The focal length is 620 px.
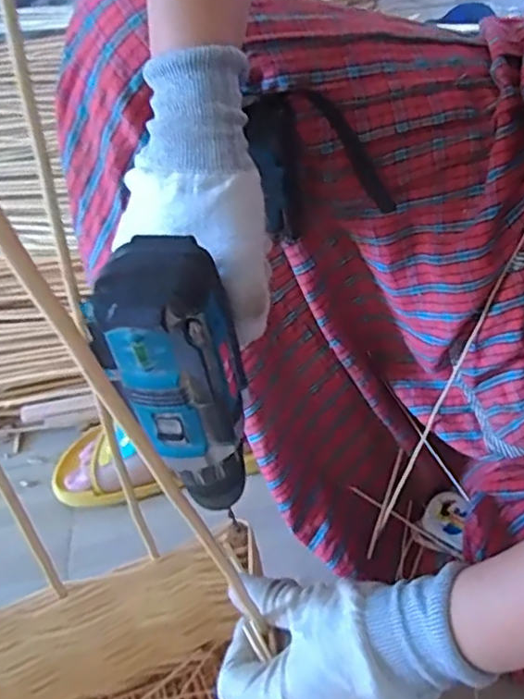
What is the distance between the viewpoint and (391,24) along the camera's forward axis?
0.408 meters

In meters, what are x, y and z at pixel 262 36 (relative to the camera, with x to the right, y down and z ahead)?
(0.001, -0.193, 0.370)

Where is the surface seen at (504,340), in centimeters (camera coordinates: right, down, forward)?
(18.2, -0.7, 44.6)

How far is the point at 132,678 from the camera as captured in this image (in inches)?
22.41

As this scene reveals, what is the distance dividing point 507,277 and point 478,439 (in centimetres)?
15.2

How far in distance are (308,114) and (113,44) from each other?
0.124 m

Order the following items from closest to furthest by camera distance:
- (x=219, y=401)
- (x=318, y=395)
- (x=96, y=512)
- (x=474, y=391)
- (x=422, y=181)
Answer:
(x=219, y=401), (x=422, y=181), (x=474, y=391), (x=318, y=395), (x=96, y=512)

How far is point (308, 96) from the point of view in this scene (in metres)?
0.380

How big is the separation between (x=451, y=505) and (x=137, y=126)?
1.560 feet

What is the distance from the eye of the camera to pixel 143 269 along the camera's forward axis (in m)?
0.273

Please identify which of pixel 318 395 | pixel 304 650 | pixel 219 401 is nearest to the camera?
pixel 219 401

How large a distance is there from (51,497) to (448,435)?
18.02 inches

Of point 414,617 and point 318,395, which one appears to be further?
point 318,395

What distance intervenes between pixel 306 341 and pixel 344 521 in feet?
0.640

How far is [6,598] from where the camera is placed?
676 mm

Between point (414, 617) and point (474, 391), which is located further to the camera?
point (474, 391)

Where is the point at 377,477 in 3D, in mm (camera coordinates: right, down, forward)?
(120, 127, 633)

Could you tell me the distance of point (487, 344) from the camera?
46.0 cm

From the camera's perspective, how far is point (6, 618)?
0.440 m

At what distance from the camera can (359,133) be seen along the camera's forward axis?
0.393m

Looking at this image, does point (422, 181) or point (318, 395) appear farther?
point (318, 395)

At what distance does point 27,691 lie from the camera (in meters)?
0.514

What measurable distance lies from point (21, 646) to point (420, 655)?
282mm
